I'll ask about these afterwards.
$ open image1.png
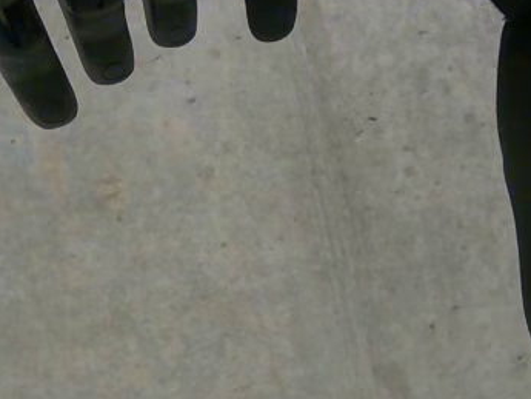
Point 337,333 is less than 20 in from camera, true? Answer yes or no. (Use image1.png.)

No

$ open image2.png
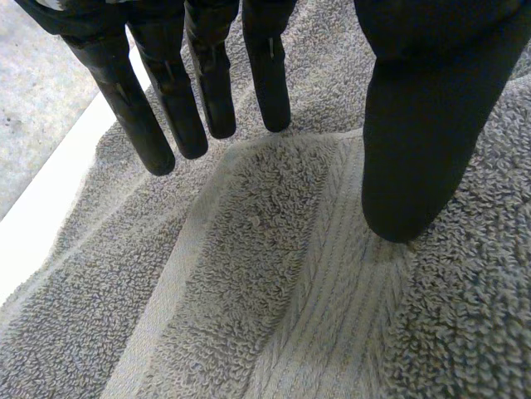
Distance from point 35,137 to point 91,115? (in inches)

~3.8 in

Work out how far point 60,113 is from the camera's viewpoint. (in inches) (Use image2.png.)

~23.1 in

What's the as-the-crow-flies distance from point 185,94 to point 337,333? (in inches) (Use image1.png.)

~13.3 in

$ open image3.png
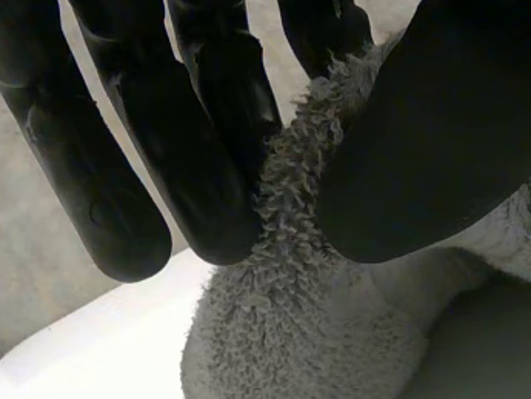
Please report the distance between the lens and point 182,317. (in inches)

~20.2 in

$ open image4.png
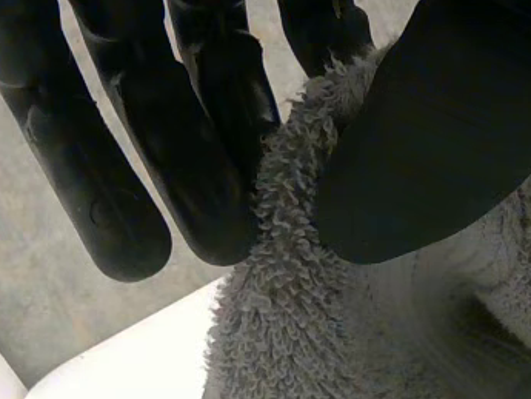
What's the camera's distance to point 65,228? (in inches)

~26.9 in

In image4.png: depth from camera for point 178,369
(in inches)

~20.2 in

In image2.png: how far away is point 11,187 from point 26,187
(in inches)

~0.7 in

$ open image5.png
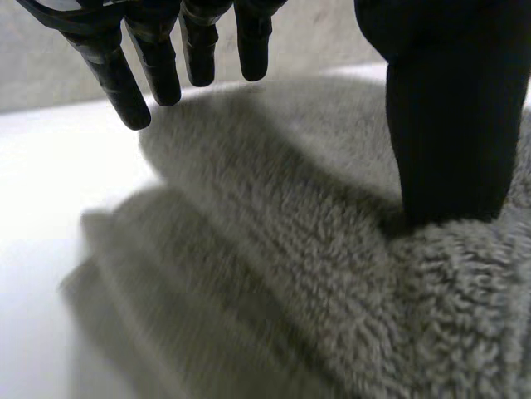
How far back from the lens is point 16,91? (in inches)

~18.7 in

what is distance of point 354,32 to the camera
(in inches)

~28.7 in

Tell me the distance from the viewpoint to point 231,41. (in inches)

~23.7 in

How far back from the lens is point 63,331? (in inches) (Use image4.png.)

~27.4 in

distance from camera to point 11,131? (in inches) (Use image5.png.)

~16.5 in

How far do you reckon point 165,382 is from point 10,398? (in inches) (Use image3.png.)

~8.7 in

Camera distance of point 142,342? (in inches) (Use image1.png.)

~27.6 in

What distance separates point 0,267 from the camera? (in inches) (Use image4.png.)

~26.7 in

